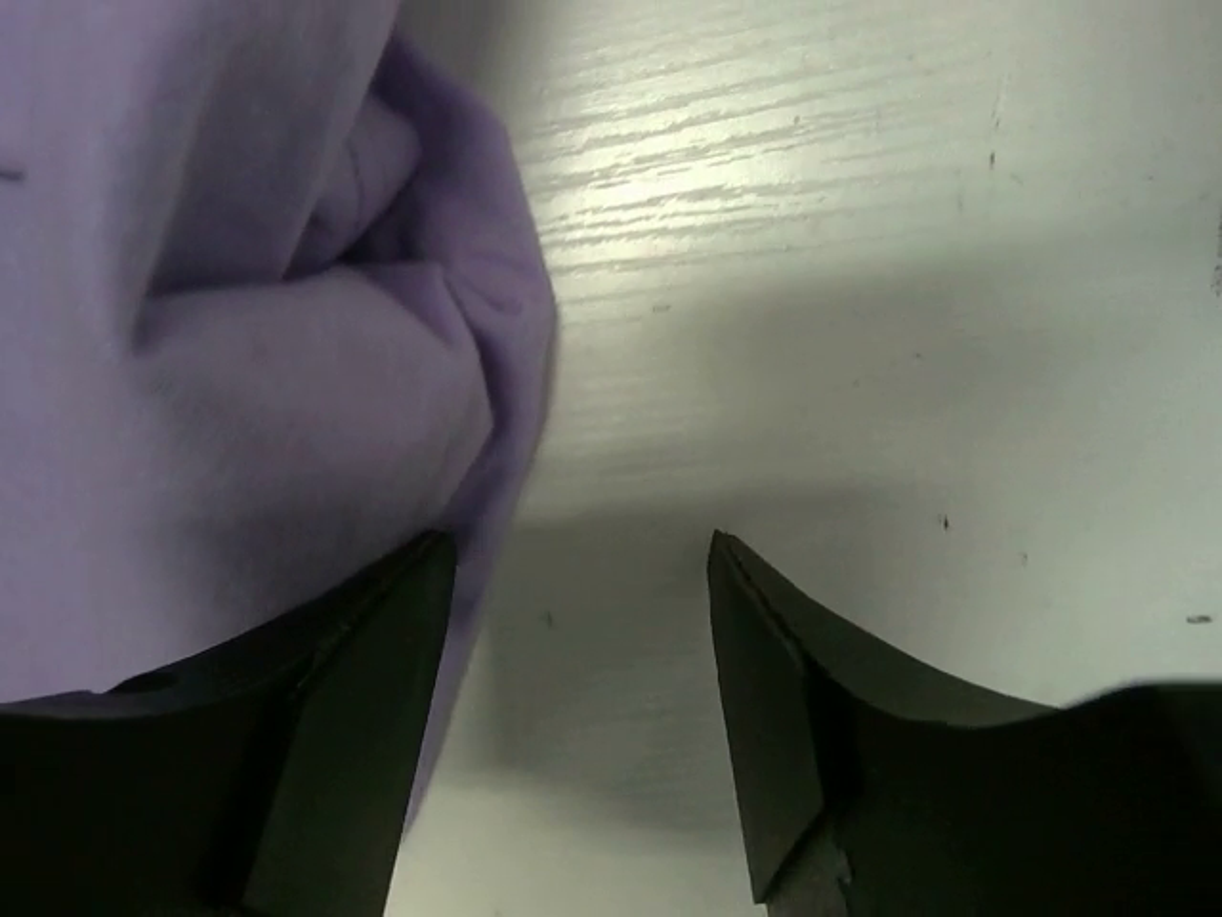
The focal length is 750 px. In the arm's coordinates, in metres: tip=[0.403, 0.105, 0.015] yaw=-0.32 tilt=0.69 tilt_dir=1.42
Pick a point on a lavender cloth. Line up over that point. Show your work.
Lavender cloth: at (243, 409)
Where the gripper would land: (582, 548)
Offset right in the picture: about -0.042 m
Offset up in the picture: about 0.032 m
Picture right, in the arm's axes = (cos(yaw), sin(yaw)) = (cos(-0.32), sin(-0.32)) = (0.949, -0.315)
Picture up, in the arm's axes = (-sin(yaw), cos(yaw)) = (0.315, 0.949)
Move = offset right * picture right + offset up * picture up = -0.042 * (0.949, -0.315) + 0.032 * (0.315, 0.949) = (-0.030, 0.044) m
New position = tip + move = (0.403, 0.105) + (-0.030, 0.044) = (0.373, 0.149) m
Distance to move = sqrt((-0.030)^2 + 0.044^2) = 0.053 m
Already lined up (within 0.02 m)? 0.053 >= 0.02, so no
